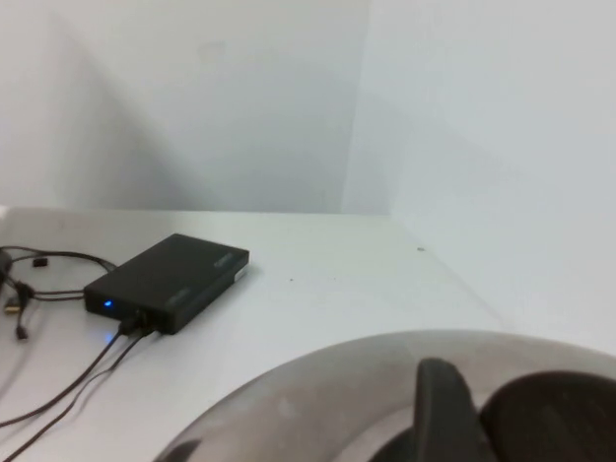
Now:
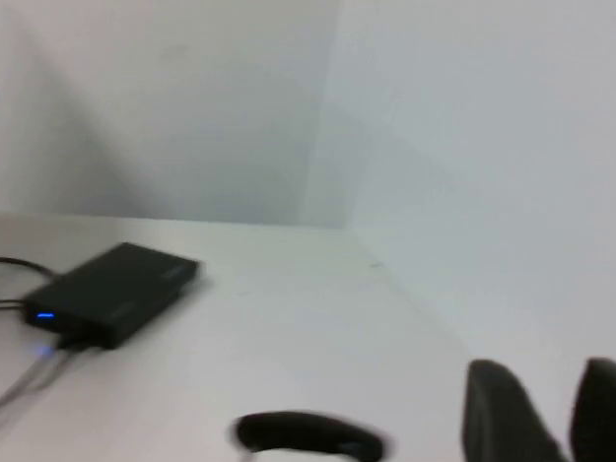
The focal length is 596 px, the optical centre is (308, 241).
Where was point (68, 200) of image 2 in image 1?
[118, 196]
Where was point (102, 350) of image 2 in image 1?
[162, 335]
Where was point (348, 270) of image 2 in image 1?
[392, 254]
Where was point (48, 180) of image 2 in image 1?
[99, 177]
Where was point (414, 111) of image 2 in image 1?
[455, 93]
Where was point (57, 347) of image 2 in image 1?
[119, 333]
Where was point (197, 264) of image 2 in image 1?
[245, 252]
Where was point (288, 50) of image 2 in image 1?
[325, 39]
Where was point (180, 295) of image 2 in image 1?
[234, 282]
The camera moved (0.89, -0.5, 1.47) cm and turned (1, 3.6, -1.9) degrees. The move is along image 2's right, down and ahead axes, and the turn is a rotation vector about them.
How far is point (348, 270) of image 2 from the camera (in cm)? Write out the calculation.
Same point in image 1: (392, 254)
Lens distortion: small
Without the rotation = (392, 254) rotated by (-1, -3.6, 1.9) degrees = (353, 266)
Parallax in x = 353 − 348 = 5 px, too small to triangulate
Depth by eye ≈ 89.2 cm
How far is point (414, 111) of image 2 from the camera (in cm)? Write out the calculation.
Same point in image 1: (455, 93)
Lens distortion: small
Without the rotation = (455, 93) rotated by (-1, -3.6, 1.9) degrees = (420, 110)
Parallax in x = 420 − 414 = 6 px, too small to triangulate
Depth by eye ≈ 83.2 cm
